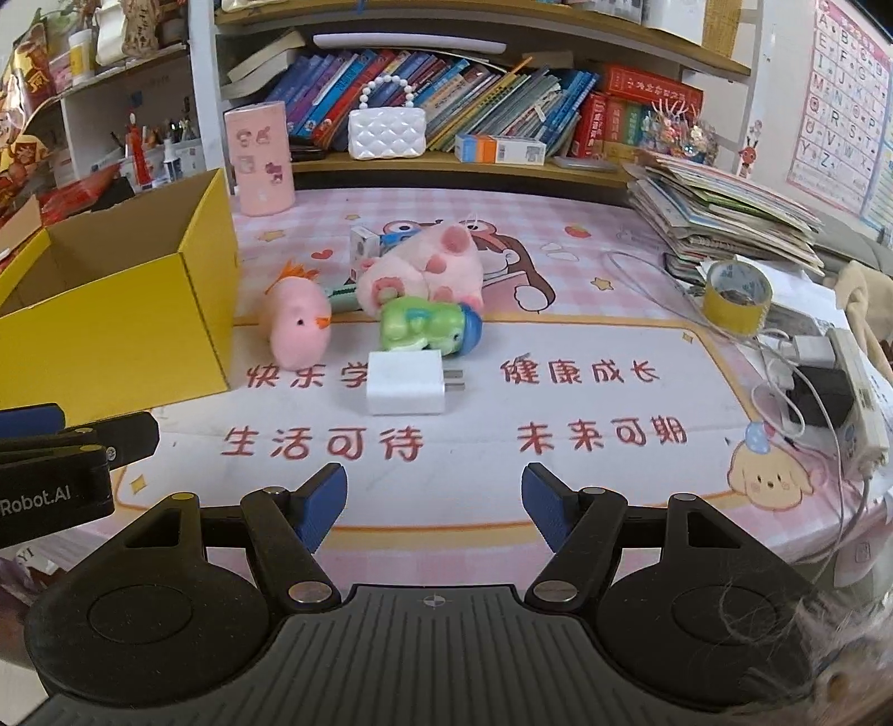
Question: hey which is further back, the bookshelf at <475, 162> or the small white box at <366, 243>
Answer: the bookshelf

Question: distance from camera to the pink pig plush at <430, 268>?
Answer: 12.4 inches

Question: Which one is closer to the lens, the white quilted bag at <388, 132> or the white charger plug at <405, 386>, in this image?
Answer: the white charger plug

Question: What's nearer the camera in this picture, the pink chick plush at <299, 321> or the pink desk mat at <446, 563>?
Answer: the pink desk mat

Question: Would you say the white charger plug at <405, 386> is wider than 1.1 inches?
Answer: yes

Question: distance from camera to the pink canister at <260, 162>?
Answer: 19.0 inches

